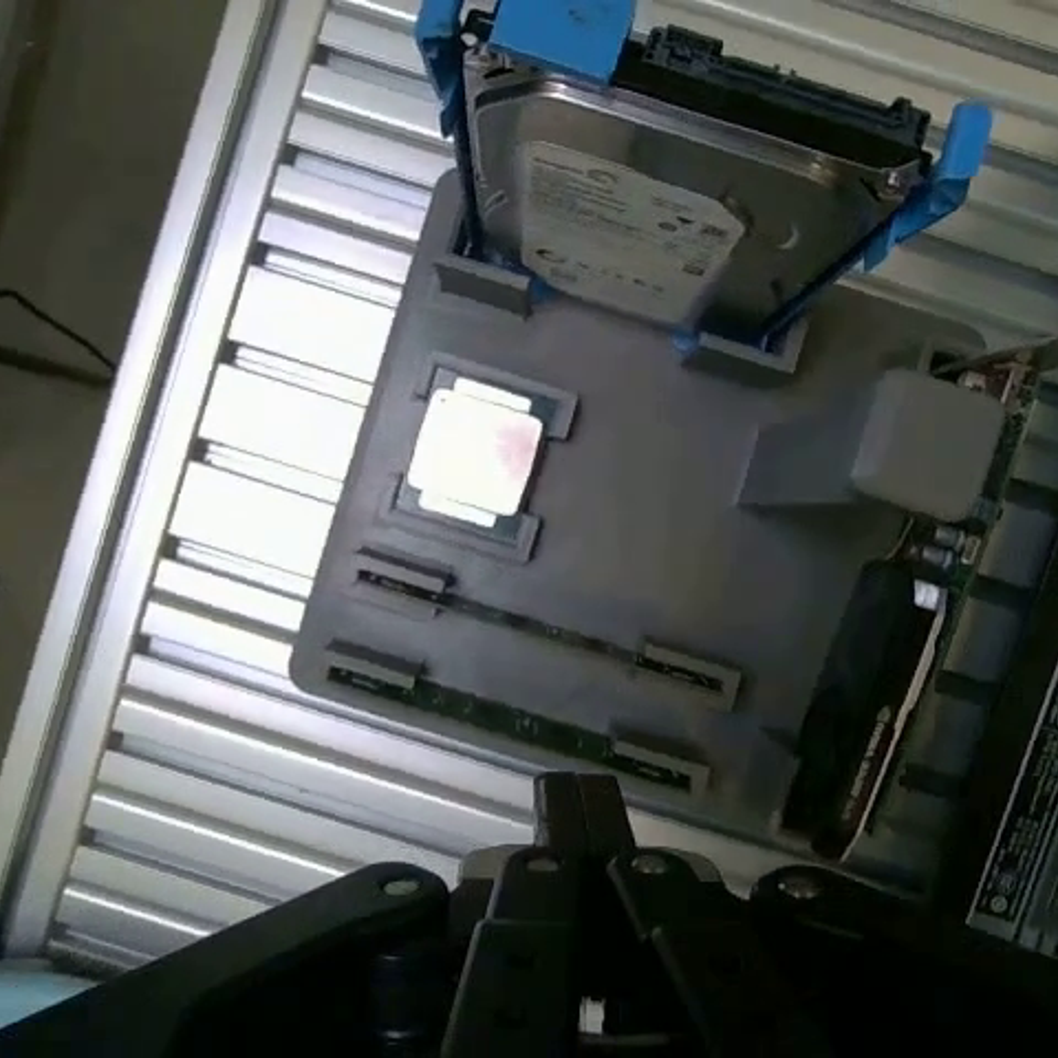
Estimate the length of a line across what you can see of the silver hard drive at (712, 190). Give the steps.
Real size ≈ 9.8 cm
Endpoints: (468, 112), (865, 240)
Size in pixels = √((865 − 468)² + (240 − 112)²) = 417 px
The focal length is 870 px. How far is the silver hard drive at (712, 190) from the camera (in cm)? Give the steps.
Depth = focal length × real size ÷ size in pixels = 870 × 9.8 ÷ 417 = 20.4 cm
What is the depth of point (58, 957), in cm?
34.4
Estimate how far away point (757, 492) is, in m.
0.300
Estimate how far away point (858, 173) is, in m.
0.179
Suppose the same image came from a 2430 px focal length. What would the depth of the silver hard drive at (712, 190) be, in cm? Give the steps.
Depth = focal length × real size ÷ size in pixels = 2430 × 9.8 ÷ 417 = 57.1 cm
